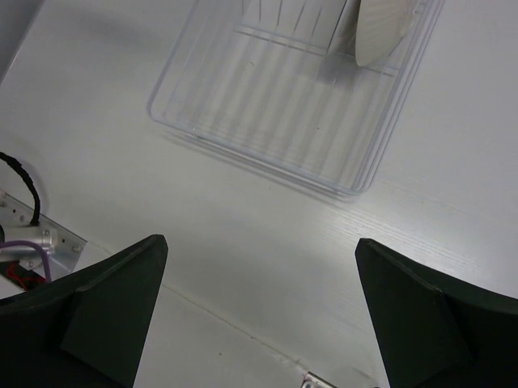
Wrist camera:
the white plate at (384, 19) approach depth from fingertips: 29.4 centimetres
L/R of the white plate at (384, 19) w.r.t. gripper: right
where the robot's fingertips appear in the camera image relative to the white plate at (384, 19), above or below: below
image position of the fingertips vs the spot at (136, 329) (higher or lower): higher
